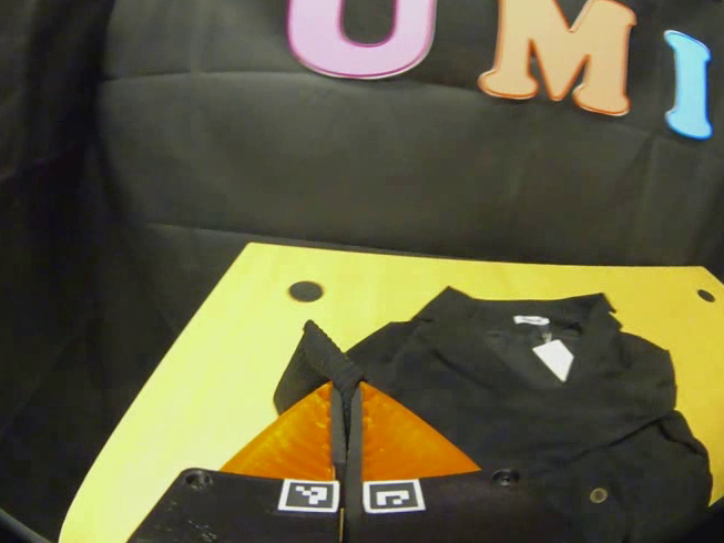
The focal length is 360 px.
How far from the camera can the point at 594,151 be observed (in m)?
0.55

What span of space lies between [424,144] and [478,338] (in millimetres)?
378

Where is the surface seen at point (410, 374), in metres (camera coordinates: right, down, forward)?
(0.053, 0.127, 0.364)

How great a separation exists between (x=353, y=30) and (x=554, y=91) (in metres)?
0.38

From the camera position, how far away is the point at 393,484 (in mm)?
77

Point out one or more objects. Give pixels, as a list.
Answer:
- sleeve [317,364]

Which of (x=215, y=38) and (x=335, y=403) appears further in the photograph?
(x=215, y=38)

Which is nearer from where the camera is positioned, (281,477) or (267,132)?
(281,477)

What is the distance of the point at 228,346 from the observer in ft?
1.31

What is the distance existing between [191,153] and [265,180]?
0.17 metres

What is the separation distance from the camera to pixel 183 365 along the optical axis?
36.0 cm

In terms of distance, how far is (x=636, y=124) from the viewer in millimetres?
488

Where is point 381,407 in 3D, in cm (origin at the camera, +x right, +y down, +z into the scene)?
(0.8, 5.9, 12.5)

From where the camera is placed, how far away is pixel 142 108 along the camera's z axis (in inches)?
21.33

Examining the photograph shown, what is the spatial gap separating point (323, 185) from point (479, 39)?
417 millimetres

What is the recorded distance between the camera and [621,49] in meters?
0.39

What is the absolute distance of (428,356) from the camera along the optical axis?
0.39 meters

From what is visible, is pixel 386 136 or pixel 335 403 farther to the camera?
pixel 386 136
